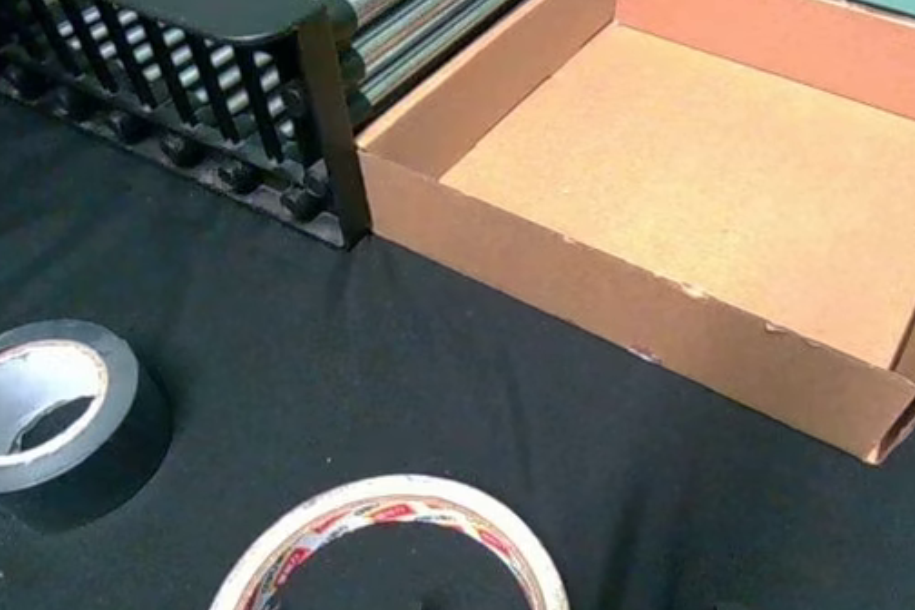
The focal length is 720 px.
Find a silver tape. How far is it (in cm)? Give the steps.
Position in the image: (57, 373)
Endpoints: (64, 320), (64, 527)
Span in the image = 527 - 320 = 207 px
Real span ≈ 6.2 cm
Depth = focal length · real span / span in the image = 720 · 6.2 / 207 = 21.6 cm
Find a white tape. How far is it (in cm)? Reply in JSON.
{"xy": [396, 498], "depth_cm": 20.5}
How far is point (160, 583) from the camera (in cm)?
19.3
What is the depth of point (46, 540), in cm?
20.0
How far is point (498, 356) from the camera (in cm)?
24.1
